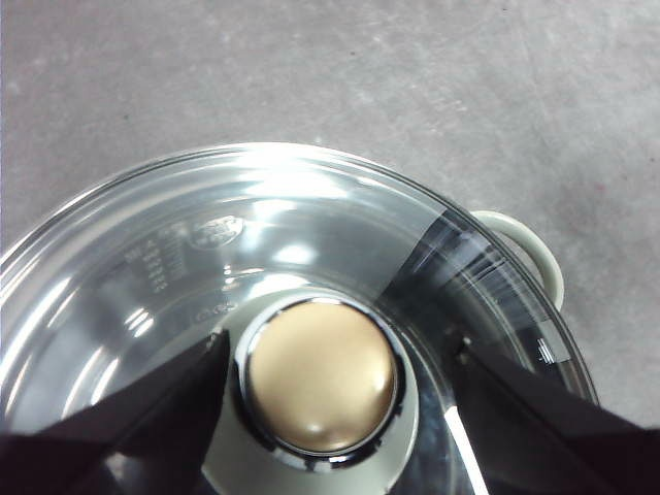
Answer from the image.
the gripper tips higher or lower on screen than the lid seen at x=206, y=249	lower
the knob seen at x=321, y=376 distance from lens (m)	0.12
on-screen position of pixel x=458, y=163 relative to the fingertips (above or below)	above
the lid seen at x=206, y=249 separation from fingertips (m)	0.11
